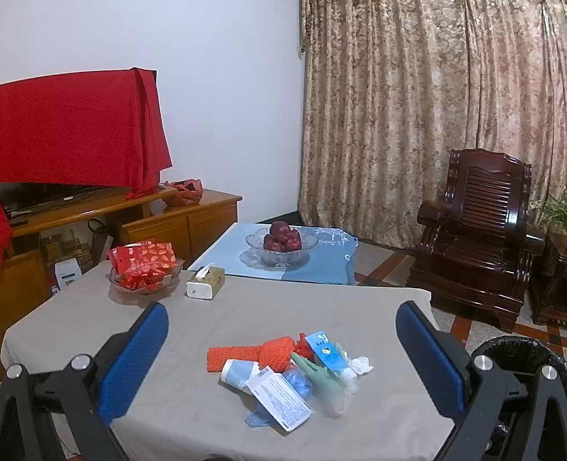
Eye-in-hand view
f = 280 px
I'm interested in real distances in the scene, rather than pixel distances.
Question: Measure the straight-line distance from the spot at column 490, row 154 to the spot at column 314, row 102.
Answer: 1799 millimeters

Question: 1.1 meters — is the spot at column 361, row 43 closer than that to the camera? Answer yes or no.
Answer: No

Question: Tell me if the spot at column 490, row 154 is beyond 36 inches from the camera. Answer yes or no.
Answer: Yes

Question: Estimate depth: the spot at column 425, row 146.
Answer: 2102 millimeters

